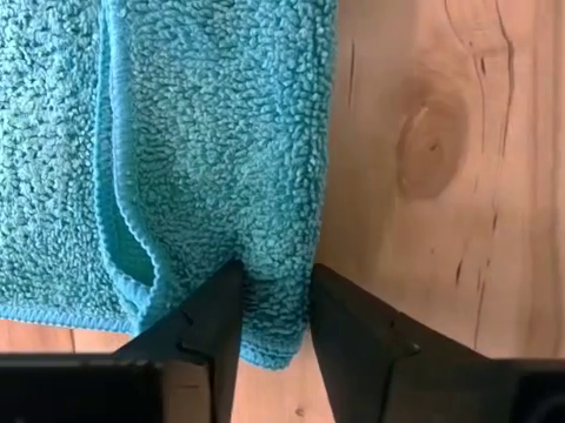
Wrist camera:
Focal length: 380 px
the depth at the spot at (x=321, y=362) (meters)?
0.093 m
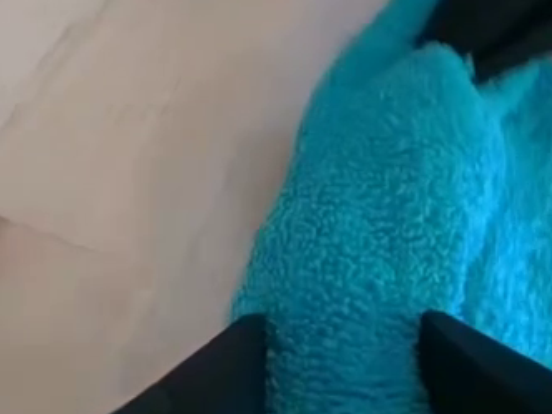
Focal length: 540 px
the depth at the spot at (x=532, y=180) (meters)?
0.154 m
